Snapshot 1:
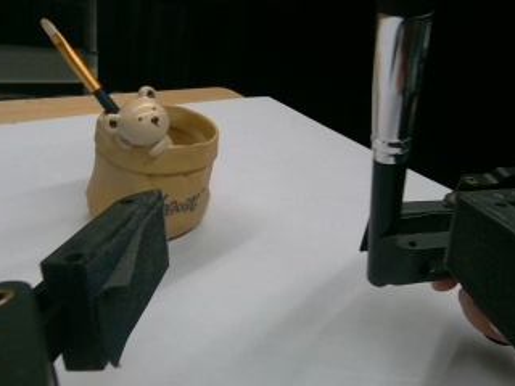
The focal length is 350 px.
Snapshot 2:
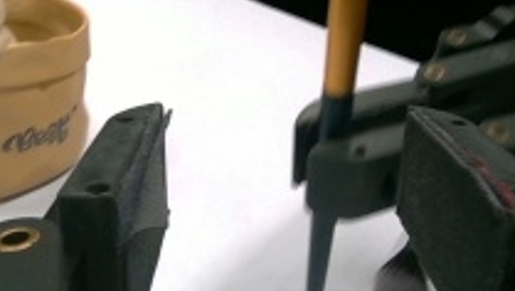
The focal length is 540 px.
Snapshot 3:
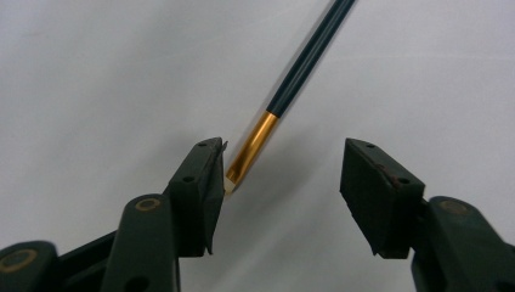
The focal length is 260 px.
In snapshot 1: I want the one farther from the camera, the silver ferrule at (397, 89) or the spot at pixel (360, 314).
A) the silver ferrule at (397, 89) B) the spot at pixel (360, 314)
B) the spot at pixel (360, 314)

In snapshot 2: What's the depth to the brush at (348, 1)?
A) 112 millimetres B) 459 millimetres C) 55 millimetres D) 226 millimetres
A) 112 millimetres

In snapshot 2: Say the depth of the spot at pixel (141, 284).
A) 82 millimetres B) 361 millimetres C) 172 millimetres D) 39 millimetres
A) 82 millimetres

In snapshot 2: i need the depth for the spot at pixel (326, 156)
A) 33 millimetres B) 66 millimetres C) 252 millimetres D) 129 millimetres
D) 129 millimetres

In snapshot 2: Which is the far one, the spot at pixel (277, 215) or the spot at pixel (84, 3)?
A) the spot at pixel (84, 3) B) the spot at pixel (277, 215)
A) the spot at pixel (84, 3)

